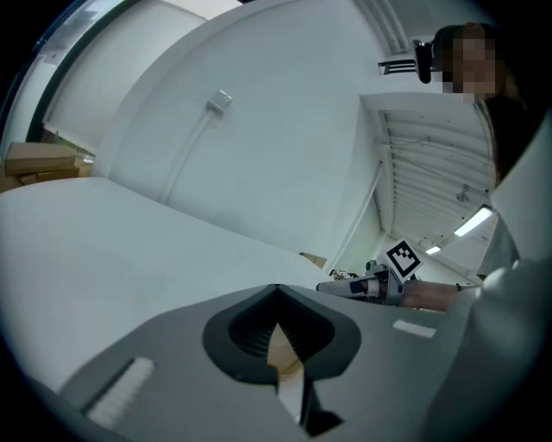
Q1. The point at (185,203) is how far from the camera? Use a full sentence.
A1. Relative to the camera, the point at (185,203) sits at a depth of 536mm.

Q2. Quick check: how far is the point at (388,240) from the point at (232,112)? Use a full sentence.
A2. The distance separating the point at (388,240) and the point at (232,112) is roughly 5832mm.

Q3. Estimate depth: the point at (388,240). Use a full sentence.
A3. The point at (388,240) appears at a camera distance of 3984mm.

Q4. Of the point at (314,255) and the point at (291,117), which is a longer way from the camera? Use a full sentence.
A4. Of the point at (314,255) and the point at (291,117), the one farther from the camera is the point at (314,255).

Q5. I want to know how far the point at (389,230) is from the point at (291,117). Use a full sentence.
A5. The distance of the point at (389,230) from the point at (291,117) is about 5145mm.

Q6. What's the depth to the point at (232,112)? Use a full sentence.
A6. The camera depth at the point at (232,112) is 496mm.

Q7. Hey, which is nearer the camera, the point at (389,230) or the point at (169,121)? Use a full sentence.
A7. The nearer to the camera, of the point at (389,230) and the point at (169,121), is the point at (169,121).

